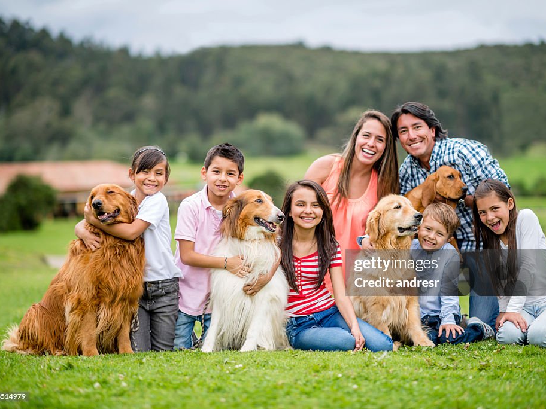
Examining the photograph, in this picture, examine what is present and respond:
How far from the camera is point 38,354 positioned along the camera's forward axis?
17.8 ft

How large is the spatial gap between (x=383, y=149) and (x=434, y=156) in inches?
33.5

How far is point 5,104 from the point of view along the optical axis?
261 feet

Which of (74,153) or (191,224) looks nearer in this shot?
(191,224)

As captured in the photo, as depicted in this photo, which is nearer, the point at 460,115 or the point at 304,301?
the point at 304,301

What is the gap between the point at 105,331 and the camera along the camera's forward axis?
17.7 feet

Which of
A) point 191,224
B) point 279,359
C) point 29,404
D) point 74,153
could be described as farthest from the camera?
point 74,153

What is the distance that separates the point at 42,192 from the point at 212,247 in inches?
1130

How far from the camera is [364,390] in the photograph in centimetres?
405

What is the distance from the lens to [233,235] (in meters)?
5.71

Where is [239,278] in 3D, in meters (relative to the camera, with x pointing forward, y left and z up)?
(5.63, 0.36, -0.82)

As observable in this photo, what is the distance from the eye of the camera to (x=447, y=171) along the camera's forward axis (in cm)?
677

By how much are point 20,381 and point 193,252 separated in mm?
2136

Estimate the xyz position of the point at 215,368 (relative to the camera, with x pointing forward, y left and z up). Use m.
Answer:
(4.65, 0.52, -1.49)

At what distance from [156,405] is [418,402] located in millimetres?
1939

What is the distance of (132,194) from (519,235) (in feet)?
15.2

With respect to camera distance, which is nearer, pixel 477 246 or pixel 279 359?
pixel 279 359

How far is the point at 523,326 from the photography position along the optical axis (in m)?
5.91

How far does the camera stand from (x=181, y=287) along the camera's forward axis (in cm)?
611

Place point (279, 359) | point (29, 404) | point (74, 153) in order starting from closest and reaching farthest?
point (29, 404) → point (279, 359) → point (74, 153)

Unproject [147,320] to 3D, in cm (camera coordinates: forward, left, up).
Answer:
(588, 143, -132)

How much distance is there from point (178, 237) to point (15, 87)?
8606cm

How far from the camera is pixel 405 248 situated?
6072 millimetres
